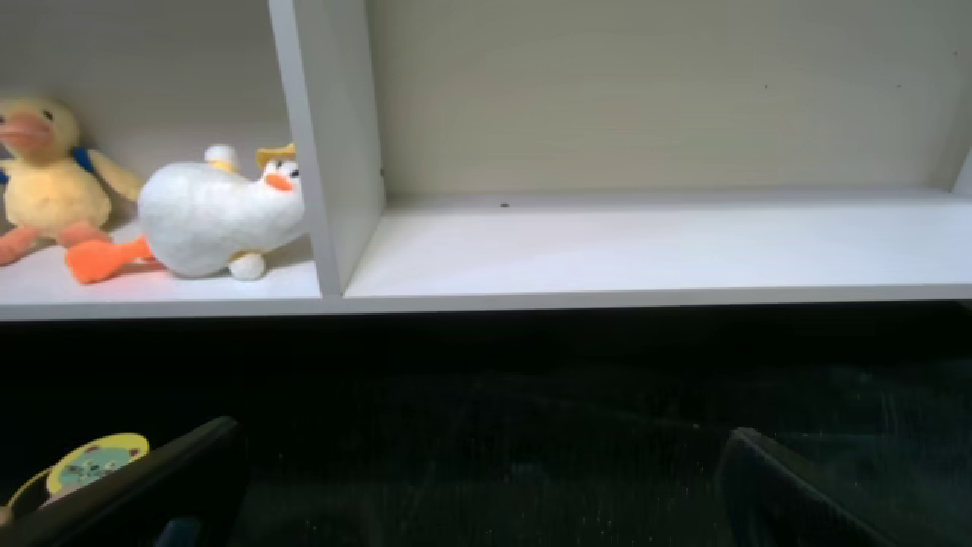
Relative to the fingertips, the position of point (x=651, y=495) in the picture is lower.
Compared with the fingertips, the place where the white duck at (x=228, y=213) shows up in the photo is higher.
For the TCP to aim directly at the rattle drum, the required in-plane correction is 9.9 in left and 6.7 in down.
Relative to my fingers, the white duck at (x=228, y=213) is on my left.
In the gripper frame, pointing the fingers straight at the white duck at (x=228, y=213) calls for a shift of 6.7 in left and 1.6 in down.
